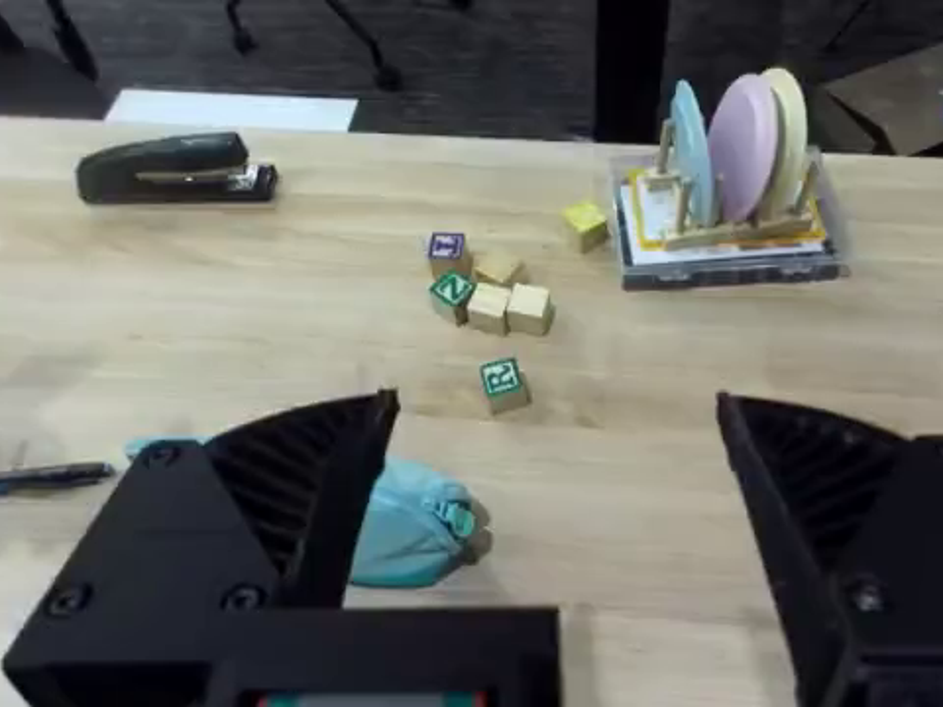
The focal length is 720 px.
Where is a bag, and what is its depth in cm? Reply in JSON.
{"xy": [405, 531], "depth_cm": 44.9}
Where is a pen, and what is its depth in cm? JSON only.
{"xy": [22, 478], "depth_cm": 54.3}
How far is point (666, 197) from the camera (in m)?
0.631
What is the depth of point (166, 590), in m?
0.109
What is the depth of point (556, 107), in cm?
199.8
